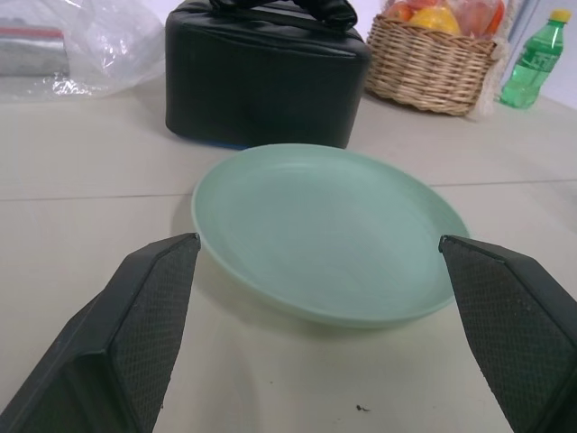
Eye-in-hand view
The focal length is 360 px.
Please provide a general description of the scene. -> A pale green plate rests on a light-coloured surface between two dark gripper fingers. Behind it stand a black case-like object and a woven basket holding colourful items, with a green bottle to the right. A clear plastic bag containing a silvery object lies at the upper left.
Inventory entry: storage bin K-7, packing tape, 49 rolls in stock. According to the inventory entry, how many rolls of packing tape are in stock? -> 49 rolls
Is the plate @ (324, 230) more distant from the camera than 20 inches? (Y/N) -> N.
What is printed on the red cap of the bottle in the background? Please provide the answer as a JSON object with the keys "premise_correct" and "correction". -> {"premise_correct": false, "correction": "The cap of the bottle is yellow, not red."}
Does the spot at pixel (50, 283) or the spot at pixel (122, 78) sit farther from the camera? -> The spot at pixel (122, 78).
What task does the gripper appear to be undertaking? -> Apparently preparing to grasp a plate.
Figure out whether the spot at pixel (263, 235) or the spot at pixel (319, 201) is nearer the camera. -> The spot at pixel (263, 235).
